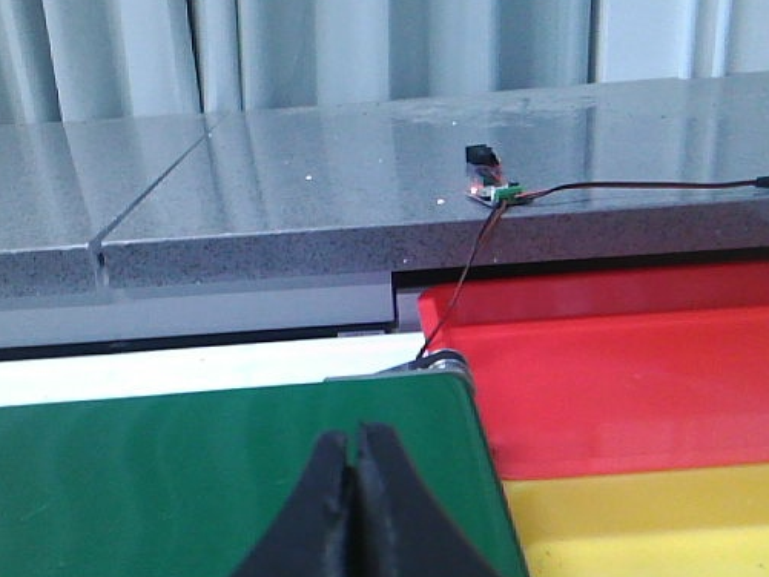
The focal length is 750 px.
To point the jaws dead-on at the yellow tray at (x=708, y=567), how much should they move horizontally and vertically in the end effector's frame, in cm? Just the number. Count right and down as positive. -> (16.2, 17.7)
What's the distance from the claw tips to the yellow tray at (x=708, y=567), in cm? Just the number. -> 30.5
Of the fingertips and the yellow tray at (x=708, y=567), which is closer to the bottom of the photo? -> the yellow tray at (x=708, y=567)
